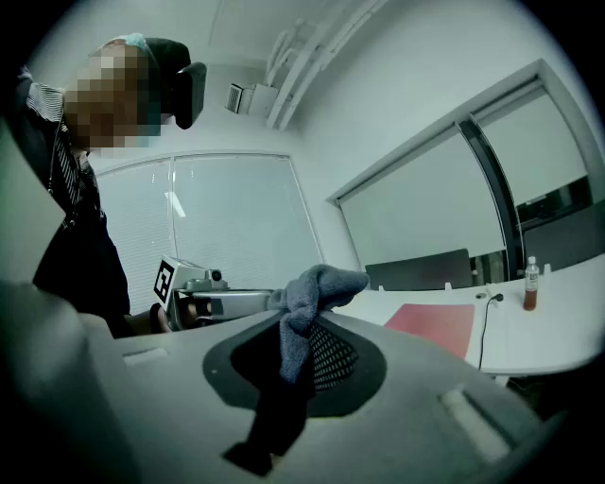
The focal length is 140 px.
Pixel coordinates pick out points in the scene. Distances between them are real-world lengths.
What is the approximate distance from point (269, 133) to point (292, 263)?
1.588m

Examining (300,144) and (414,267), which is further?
(300,144)

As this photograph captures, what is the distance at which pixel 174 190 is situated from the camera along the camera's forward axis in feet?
3.007

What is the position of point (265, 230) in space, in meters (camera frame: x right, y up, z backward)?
(-0.332, 0.088, -1.260)

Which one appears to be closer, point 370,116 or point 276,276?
point 370,116

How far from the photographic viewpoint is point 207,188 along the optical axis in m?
1.072

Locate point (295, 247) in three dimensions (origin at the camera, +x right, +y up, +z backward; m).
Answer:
(-0.064, -0.069, -1.361)

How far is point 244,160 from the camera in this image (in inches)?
51.15

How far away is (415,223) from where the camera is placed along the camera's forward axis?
836 mm

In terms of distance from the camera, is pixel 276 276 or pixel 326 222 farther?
pixel 326 222

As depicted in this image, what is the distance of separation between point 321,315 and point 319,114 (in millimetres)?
1578

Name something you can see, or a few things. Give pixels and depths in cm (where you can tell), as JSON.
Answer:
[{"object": "small bottle", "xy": [531, 284]}, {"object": "black cable", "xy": [484, 326]}, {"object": "dark blue-grey cloth", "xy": [317, 288], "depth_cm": 10.1}]

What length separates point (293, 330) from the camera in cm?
9.0

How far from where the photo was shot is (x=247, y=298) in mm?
144

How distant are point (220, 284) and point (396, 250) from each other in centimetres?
116.4

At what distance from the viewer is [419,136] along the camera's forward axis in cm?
64.9

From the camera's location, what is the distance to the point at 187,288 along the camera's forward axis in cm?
15.4

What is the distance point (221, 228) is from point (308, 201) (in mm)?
871
